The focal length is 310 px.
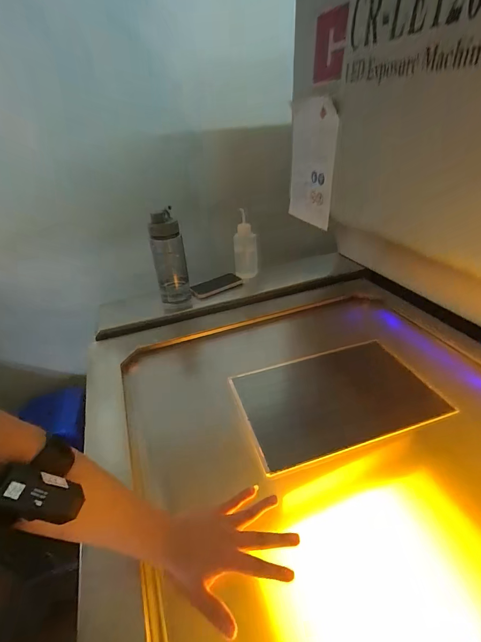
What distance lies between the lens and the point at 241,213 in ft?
3.228

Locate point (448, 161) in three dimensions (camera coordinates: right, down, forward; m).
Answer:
(0.502, -0.387, 0.744)

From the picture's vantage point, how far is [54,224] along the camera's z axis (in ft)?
3.810

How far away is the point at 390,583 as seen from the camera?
1.857ft

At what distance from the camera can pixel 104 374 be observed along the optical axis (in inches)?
26.31

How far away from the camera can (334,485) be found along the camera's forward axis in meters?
0.717

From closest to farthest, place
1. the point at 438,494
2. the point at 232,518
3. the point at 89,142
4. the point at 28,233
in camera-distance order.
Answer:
1. the point at 232,518
2. the point at 438,494
3. the point at 89,142
4. the point at 28,233

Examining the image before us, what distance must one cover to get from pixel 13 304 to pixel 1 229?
0.369m

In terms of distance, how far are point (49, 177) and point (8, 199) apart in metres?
0.220

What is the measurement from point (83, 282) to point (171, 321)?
0.734 meters

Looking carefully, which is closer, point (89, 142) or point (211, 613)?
point (211, 613)

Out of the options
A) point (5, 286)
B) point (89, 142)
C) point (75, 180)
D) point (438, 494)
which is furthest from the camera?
point (5, 286)

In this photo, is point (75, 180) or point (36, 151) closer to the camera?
point (36, 151)

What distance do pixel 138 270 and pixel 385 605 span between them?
1.303m

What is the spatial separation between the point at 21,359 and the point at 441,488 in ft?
5.717

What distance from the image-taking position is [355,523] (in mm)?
652

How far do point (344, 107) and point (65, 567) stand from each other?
3.681 ft

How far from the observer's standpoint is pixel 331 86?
0.741 meters

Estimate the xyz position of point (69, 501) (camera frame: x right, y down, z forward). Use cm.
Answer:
(-14.9, 15.7, 26.8)

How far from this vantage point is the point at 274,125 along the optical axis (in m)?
1.223

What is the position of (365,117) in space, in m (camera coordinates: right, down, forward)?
(0.274, -0.446, 0.675)

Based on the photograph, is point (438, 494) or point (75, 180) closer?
point (438, 494)

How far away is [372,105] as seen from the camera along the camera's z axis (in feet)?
2.126
